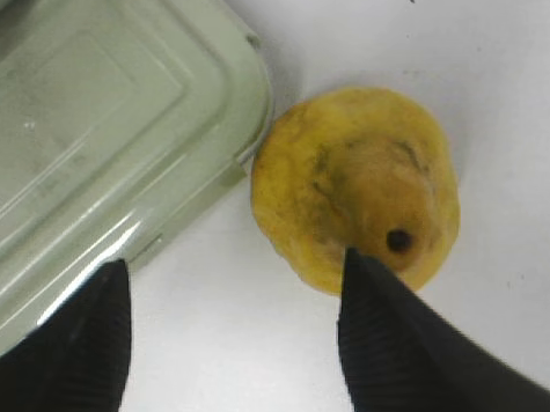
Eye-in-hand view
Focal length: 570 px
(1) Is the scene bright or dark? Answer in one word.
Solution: Bright
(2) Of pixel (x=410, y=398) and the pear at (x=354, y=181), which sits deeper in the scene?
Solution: The pear at (x=354, y=181)
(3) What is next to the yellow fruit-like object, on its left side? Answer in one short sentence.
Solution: A pale green container is next to it on the left.
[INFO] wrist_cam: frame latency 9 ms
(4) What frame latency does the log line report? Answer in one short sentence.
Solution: The log line reports a frame latency of 9 ms.
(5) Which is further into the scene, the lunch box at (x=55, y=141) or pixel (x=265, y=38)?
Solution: Pixel (x=265, y=38)
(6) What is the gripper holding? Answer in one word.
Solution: Nothing
